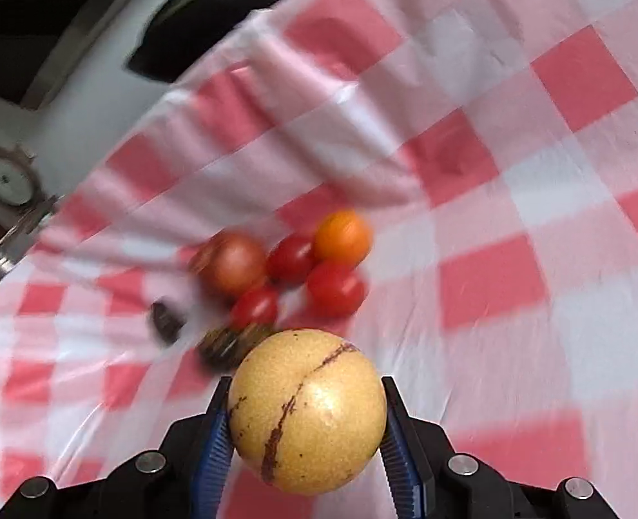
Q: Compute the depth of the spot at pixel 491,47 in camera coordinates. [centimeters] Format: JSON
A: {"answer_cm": 19.9}
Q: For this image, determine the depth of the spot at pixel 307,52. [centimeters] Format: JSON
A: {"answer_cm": 22.7}
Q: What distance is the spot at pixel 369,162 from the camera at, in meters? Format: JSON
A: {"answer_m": 0.266}
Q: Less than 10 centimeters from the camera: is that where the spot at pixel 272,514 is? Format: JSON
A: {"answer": false}
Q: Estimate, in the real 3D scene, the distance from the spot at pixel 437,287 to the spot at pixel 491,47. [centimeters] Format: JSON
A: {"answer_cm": 15.0}
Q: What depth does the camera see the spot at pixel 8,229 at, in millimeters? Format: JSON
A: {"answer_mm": 1282}
